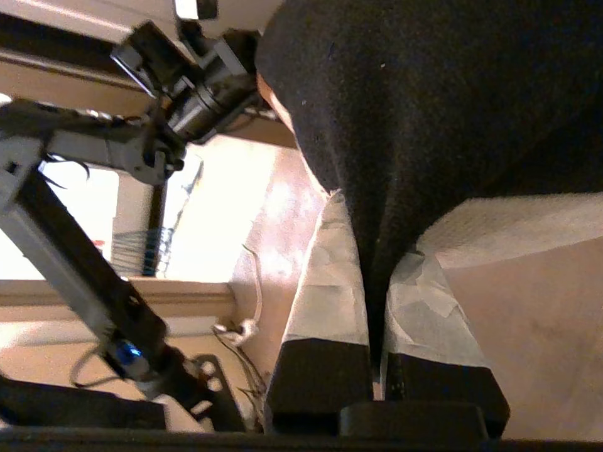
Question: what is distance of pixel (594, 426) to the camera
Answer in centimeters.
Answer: 49.0 centimeters

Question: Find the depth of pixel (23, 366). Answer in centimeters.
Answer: 128.3 centimeters

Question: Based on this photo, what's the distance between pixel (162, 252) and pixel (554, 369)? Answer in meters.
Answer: 3.120 meters

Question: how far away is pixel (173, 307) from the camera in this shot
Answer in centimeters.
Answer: 150.1 centimeters

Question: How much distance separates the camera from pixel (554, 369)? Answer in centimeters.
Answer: 54.1 centimeters

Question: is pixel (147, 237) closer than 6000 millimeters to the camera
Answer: yep

